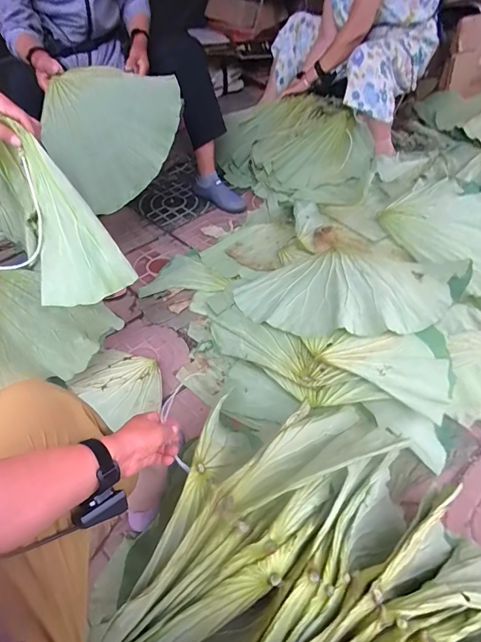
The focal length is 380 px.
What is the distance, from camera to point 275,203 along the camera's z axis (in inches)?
63.72

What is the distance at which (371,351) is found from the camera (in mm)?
916

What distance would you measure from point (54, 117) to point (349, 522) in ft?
4.431

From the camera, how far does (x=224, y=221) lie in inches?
63.96

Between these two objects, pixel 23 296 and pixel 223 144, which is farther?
pixel 223 144

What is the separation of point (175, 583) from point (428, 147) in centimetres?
226.7

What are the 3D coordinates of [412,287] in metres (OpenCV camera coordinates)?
(0.445, -0.074, 1.089)

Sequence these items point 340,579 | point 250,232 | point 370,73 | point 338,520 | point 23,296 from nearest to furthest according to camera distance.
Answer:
point 340,579
point 338,520
point 23,296
point 250,232
point 370,73

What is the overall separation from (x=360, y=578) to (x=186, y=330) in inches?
31.40

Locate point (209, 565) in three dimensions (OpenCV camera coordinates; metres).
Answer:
(-0.048, 0.378, 0.531)

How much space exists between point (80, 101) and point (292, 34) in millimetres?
1437

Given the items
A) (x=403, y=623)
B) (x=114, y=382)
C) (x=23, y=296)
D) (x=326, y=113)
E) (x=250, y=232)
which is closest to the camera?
(x=403, y=623)

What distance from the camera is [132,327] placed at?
1.184 metres

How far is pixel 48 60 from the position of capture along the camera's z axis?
1144 millimetres

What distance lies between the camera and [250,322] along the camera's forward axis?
1.022m

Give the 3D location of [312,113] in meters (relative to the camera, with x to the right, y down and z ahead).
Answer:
(0.293, -0.886, 1.846)

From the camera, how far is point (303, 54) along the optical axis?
2.141 metres

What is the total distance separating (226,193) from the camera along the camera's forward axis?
1.702 metres

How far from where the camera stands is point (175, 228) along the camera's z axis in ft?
5.347

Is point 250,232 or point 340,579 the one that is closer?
point 340,579

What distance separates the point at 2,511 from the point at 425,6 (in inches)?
91.07

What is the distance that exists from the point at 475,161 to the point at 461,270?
90.6 cm

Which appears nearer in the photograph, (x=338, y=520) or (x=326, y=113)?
(x=338, y=520)
